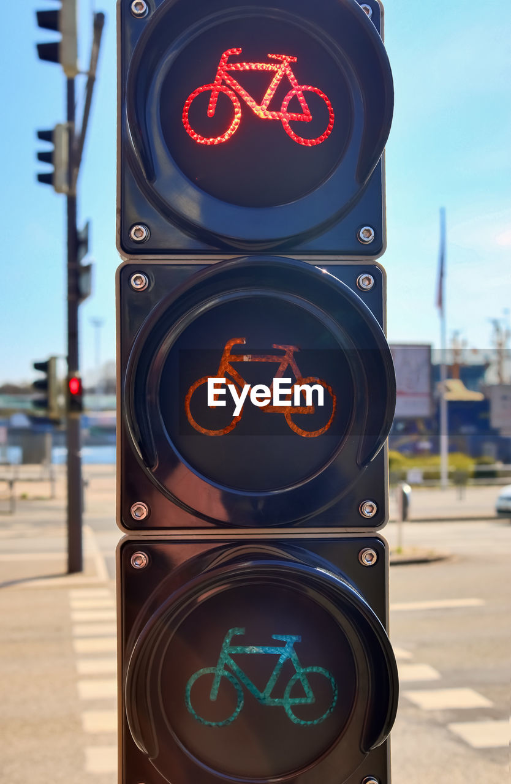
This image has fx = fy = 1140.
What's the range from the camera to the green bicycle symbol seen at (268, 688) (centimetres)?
The camera is 62.3 centimetres from the green bicycle symbol seen at (268, 688).
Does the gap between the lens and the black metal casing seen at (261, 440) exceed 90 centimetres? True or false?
False.
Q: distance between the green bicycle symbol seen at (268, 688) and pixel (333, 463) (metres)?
Roughly 0.127 metres in a straight line.
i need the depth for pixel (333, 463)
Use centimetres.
Close to 62.9 centimetres.
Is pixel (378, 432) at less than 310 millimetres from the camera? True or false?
False.
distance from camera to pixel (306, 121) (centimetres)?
I'd estimate 63.6 centimetres.
